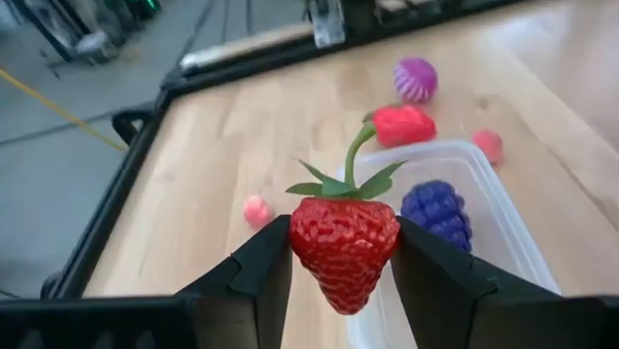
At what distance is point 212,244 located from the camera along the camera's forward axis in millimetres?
342

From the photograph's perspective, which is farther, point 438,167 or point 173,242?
point 173,242

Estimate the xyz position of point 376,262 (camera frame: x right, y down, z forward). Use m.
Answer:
(0.018, 0.024, 0.089)

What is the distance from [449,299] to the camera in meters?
0.067

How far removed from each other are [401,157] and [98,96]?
10.823 ft

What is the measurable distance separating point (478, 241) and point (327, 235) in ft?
0.737

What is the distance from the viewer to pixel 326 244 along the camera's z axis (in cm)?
8.8

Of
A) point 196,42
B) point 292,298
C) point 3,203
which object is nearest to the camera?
point 292,298

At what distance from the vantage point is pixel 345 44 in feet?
1.825

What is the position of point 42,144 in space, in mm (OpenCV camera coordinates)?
(-2150, -237, 2621)

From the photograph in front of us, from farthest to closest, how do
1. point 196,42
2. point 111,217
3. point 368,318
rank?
point 196,42 → point 111,217 → point 368,318

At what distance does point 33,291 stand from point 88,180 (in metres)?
0.756

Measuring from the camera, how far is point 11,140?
2.799 meters

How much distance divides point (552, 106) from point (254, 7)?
3.671 meters

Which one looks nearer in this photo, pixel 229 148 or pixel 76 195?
pixel 229 148

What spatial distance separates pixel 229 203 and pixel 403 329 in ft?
0.756

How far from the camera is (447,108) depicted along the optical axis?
1.267 ft

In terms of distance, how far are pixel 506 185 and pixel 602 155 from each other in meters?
0.088

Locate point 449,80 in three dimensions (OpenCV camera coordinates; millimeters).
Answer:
(185, -124, 425)

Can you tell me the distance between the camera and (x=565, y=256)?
23.8 centimetres

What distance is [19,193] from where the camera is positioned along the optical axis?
2.207 meters

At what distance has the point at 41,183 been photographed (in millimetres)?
2216
